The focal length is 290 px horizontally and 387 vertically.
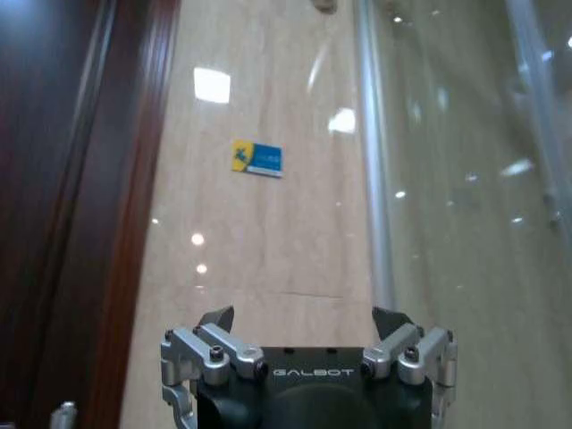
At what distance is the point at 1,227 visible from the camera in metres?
0.632
